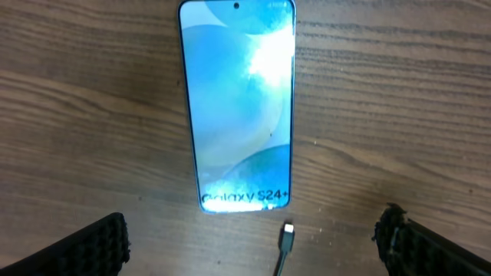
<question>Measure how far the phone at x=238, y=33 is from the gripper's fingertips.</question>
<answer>12.0 cm.</answer>
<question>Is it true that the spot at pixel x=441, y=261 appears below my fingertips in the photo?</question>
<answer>Yes.</answer>
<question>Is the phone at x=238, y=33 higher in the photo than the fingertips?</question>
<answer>Yes.</answer>
